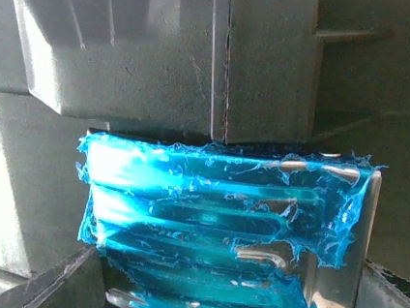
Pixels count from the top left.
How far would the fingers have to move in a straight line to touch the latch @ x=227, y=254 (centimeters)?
4.0
